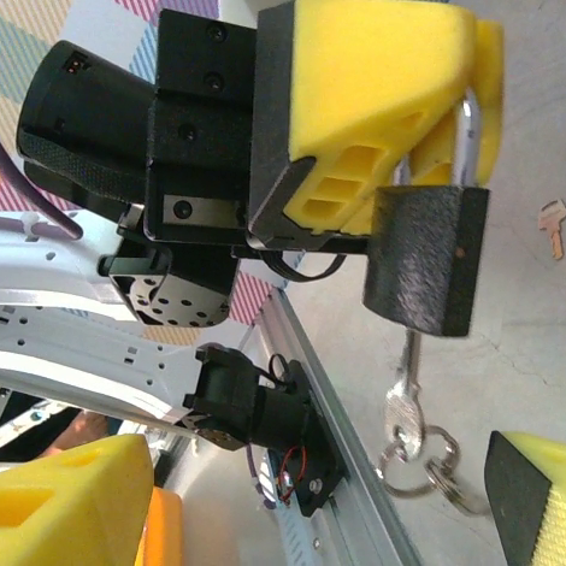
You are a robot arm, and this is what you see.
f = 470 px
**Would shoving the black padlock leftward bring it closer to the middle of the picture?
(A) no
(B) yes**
B

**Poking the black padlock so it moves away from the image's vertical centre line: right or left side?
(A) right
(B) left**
B

